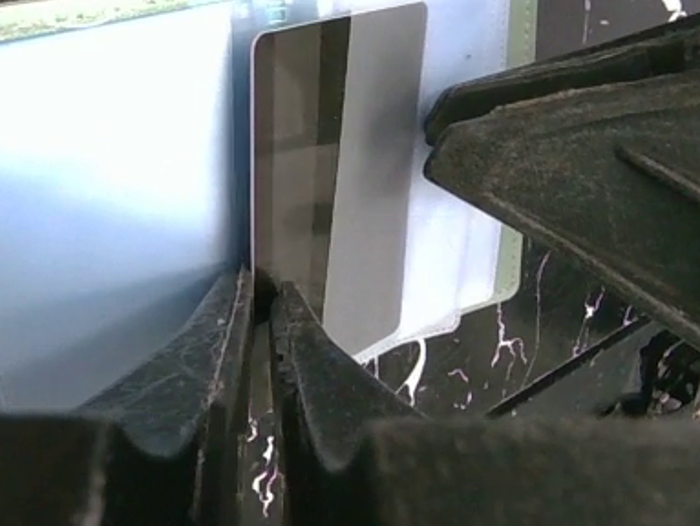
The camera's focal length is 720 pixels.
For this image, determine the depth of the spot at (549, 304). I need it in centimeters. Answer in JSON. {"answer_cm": 26.6}
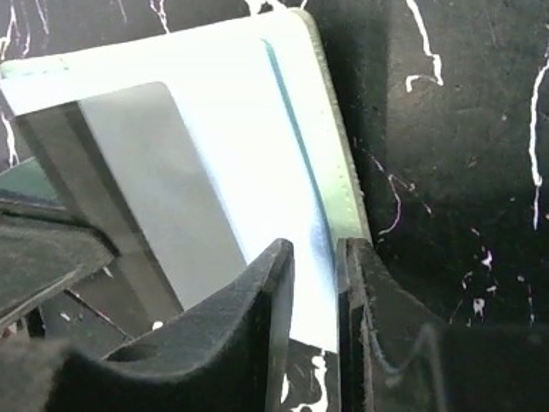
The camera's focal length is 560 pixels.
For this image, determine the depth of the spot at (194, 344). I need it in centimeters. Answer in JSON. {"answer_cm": 7.9}
